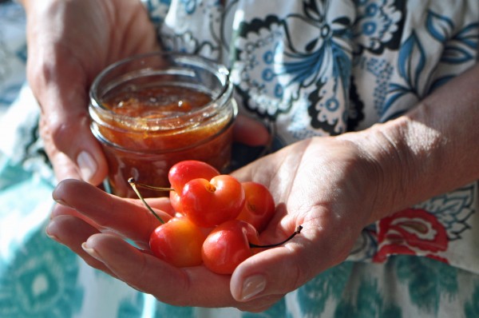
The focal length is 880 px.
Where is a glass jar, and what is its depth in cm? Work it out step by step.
Pixel: (161, 117)
Edge pixels: (102, 144), (231, 85)
Size in the image = sqrt((231 - 102)^2 + (144 - 85)^2) = 142 px
True size ≈ 7.0 cm
Depth = focal length * true size / size in the image = 880 * 7.0 / 142 = 43.4 cm
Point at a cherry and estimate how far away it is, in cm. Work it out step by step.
Pixel: (233, 245)
Edge pixels: (202, 256), (302, 226)
Size in the image = sqrt((302 - 202)^2 + (256 - 226)^2) = 104 px
True size ≈ 4.2 cm
Depth = focal length * true size / size in the image = 880 * 4.2 / 104 = 35.5 cm
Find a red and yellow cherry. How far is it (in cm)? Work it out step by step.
Pixel: (212, 200)
Edge pixels: (181, 206), (243, 193)
Size in the image = sqrt((243 - 181)^2 + (206 - 193)^2) = 63 px
True size ≈ 2.7 cm
Depth = focal length * true size / size in the image = 880 * 2.7 / 63 = 37.7 cm
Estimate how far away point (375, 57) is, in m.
0.427
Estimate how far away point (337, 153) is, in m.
0.398
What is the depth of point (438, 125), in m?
0.416
